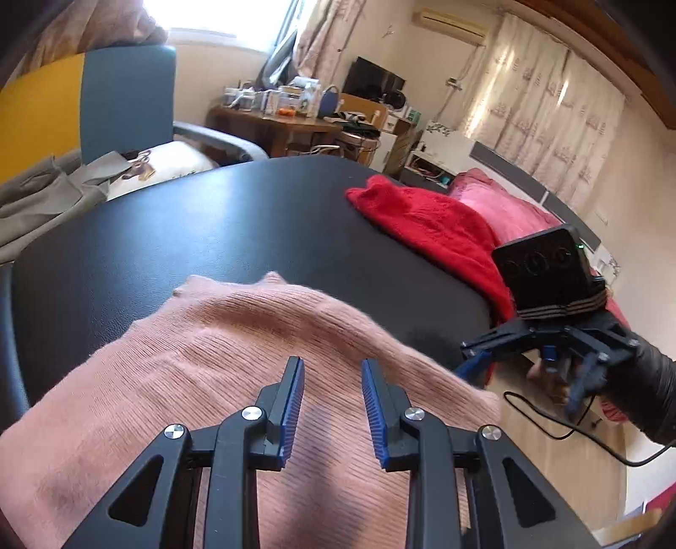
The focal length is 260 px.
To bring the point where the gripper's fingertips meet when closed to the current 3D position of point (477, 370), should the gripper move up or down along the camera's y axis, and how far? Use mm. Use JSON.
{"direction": "down", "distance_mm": 37}

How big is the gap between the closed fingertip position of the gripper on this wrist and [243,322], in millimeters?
62

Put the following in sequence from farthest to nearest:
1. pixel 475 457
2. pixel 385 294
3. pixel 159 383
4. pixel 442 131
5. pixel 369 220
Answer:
1. pixel 442 131
2. pixel 369 220
3. pixel 385 294
4. pixel 159 383
5. pixel 475 457

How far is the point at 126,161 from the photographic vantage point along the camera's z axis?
0.490 meters

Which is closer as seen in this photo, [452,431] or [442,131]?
[452,431]

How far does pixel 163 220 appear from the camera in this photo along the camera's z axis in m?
0.287

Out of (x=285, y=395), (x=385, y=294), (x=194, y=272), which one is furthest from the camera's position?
(x=385, y=294)

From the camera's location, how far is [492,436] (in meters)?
0.061

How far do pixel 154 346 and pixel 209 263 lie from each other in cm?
13.8

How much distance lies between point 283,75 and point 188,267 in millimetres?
1492

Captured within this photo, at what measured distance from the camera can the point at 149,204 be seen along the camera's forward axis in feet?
0.996

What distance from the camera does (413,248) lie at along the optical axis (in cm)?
41.1

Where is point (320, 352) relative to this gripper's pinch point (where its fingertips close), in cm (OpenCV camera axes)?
(-0.6, -0.1, 1.8)

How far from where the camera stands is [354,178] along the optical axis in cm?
60.6

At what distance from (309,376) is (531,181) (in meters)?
2.945

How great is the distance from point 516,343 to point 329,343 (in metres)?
0.183

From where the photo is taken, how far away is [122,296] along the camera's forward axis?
0.631 feet

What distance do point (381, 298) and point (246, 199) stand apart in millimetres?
262

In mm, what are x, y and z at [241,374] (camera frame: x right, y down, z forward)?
(-49, 44, 133)

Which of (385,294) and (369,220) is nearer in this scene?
(385,294)

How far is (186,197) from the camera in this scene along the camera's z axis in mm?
342

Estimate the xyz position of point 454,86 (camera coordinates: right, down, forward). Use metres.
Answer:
(1.306, -2.201, 1.862)

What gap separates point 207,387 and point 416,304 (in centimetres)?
25.7

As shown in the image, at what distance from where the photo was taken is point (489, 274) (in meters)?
0.380

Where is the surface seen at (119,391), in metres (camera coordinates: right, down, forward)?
(-0.126, 0.058, 0.110)

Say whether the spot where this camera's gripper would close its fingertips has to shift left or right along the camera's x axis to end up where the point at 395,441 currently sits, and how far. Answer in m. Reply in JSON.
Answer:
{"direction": "right", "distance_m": 0.020}

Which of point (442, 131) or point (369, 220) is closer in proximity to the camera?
point (369, 220)
